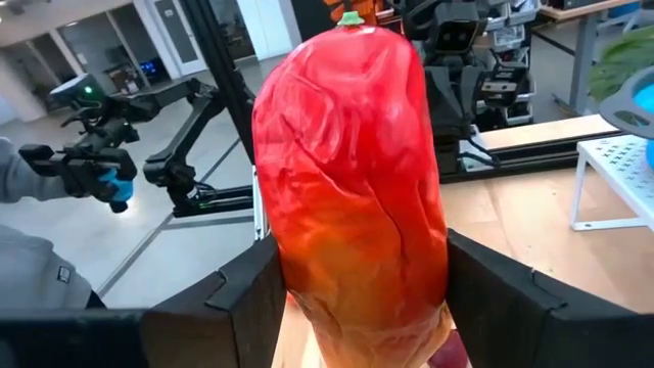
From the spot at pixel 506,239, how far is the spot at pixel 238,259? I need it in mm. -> ~500 mm
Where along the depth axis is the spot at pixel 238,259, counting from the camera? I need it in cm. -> ~8.1 cm
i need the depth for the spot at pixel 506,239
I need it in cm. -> ~48.6 cm
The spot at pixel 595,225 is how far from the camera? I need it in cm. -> ~46.3 cm
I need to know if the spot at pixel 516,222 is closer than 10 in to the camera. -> no
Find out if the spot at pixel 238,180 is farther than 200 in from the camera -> no
